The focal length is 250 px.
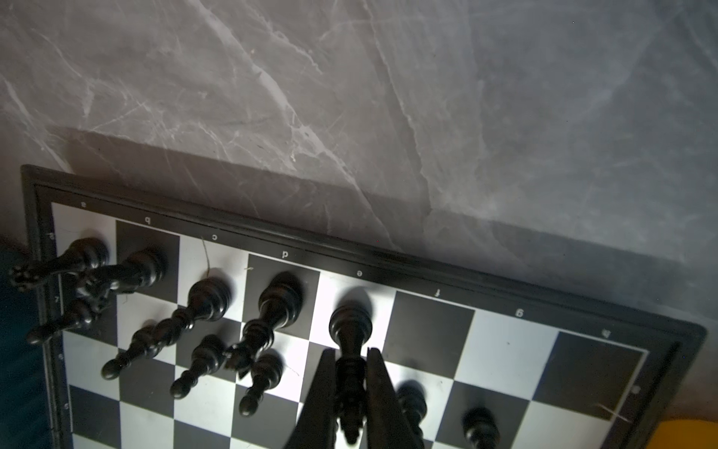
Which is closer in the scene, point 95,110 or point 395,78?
point 395,78

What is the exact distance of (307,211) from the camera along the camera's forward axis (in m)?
0.133

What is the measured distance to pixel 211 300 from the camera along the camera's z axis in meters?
0.117

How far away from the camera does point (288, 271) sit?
0.389 feet

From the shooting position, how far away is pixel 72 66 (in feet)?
0.442

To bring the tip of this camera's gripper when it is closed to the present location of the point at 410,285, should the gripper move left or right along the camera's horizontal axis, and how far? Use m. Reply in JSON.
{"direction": "right", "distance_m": 0.027}

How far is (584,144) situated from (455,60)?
6.7cm

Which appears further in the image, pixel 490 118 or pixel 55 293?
pixel 55 293

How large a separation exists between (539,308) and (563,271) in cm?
3.0

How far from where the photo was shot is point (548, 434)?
0.119 meters

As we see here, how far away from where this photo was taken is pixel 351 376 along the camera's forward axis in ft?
0.276

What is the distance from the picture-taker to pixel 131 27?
12.7 centimetres

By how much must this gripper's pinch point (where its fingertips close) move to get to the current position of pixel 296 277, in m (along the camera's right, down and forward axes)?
(-0.025, -0.024, 0.025)

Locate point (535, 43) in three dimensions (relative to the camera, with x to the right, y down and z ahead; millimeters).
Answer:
(78, -69, 107)

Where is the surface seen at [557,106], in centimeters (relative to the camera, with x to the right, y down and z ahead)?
(9.0, -4.5, 11.0)

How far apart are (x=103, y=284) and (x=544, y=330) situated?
0.610 ft

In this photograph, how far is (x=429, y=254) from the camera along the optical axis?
129mm

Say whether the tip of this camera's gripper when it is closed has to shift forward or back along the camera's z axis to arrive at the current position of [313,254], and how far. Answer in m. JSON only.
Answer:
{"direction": "forward", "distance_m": 0.021}

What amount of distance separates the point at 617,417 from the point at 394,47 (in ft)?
0.605

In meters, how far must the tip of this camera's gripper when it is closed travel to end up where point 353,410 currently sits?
0.018

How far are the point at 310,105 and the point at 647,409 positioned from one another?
0.648 feet

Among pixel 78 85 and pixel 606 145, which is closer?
pixel 606 145

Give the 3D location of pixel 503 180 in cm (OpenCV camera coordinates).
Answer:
(7.2, -1.6, 11.9)

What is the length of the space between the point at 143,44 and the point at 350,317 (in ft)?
0.534

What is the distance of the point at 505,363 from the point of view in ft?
0.375
